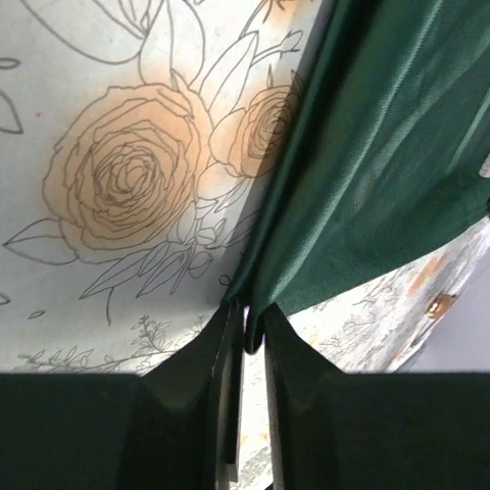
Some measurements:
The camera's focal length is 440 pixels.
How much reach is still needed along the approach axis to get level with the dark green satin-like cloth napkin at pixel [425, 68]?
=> 7.0 centimeters
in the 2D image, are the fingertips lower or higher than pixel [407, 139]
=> lower
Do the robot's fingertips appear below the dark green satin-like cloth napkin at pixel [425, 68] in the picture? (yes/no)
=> yes
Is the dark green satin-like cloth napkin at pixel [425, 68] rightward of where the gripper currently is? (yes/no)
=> yes
